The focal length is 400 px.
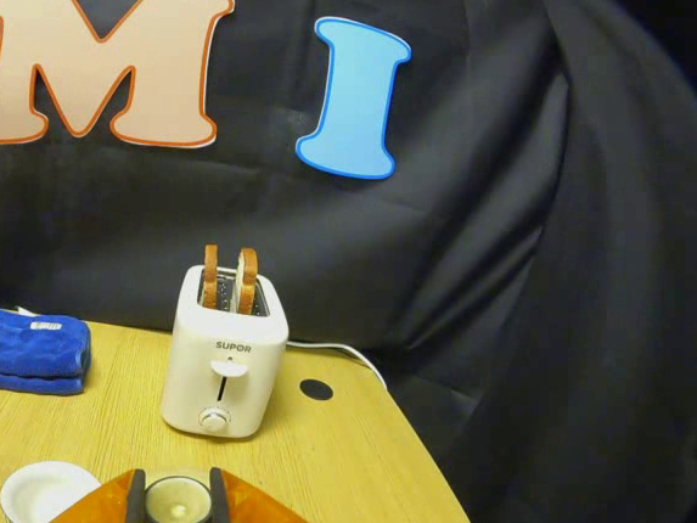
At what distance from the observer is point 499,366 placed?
0.747 m

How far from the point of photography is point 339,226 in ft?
2.118

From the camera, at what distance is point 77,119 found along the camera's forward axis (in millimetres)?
452

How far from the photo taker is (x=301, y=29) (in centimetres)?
53.5

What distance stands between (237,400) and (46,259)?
44.2 cm

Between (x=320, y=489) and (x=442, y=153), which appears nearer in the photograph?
(x=320, y=489)

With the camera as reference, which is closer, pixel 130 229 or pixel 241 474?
pixel 241 474

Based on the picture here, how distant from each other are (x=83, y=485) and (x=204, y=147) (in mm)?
535

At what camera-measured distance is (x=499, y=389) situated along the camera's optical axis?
735 mm

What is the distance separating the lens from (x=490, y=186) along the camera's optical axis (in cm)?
67.8

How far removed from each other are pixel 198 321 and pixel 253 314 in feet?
0.338

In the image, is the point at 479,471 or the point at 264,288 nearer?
the point at 264,288

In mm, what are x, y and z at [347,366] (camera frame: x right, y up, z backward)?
(5, -212, -698)

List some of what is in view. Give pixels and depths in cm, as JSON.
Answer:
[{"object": "teacup lid", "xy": [179, 505], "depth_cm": 10.1}]

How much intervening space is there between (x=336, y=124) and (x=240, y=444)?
1.761ft

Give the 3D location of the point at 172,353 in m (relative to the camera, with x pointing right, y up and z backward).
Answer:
(-0.188, -0.114, -0.383)

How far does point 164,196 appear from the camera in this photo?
55.8 cm

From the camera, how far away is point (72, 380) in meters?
0.382
